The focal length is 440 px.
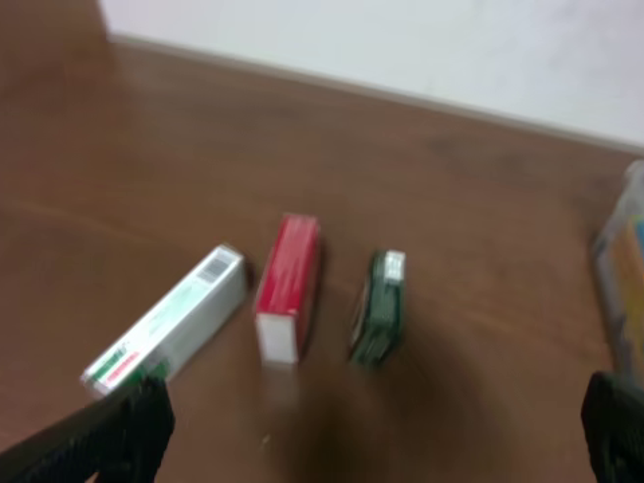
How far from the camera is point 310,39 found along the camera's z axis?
23.17 inches

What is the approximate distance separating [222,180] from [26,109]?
274 millimetres

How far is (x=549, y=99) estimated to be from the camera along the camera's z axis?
1.741 feet

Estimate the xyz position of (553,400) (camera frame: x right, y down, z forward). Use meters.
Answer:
(0.176, 0.121, 0.313)

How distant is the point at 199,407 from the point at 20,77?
532 millimetres

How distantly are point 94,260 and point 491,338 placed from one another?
34.8 cm

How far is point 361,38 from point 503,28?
177 mm

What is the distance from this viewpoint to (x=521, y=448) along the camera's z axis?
0.953ft

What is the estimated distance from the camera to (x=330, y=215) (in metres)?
0.442

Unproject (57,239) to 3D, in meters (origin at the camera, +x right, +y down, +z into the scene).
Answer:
(-0.238, -0.002, 0.418)

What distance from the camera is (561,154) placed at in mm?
515

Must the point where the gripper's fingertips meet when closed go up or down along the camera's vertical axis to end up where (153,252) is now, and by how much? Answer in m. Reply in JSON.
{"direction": "up", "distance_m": 0.024}

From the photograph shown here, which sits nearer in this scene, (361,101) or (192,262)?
(192,262)

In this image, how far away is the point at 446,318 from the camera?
0.362 meters

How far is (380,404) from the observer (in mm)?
314

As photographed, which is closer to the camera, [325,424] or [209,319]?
[325,424]

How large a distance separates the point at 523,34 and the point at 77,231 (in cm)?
52.1

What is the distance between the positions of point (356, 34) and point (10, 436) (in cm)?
53.3

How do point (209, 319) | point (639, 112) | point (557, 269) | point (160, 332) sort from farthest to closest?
point (639, 112) → point (557, 269) → point (209, 319) → point (160, 332)

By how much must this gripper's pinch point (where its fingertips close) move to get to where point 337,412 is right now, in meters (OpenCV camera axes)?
(0.002, 0.088, 0.215)

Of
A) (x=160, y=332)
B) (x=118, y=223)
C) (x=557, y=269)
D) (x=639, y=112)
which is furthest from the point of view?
(x=639, y=112)

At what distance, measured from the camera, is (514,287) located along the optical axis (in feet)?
1.256

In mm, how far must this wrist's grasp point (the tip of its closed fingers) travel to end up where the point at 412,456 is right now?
230

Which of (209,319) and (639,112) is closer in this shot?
(209,319)

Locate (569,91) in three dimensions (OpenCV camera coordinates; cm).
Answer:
(31.0, -18.8, 51.5)

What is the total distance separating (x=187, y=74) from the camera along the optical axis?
2.041 ft

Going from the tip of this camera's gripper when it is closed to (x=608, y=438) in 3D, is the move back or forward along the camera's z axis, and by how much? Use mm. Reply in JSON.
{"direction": "back", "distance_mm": 20}
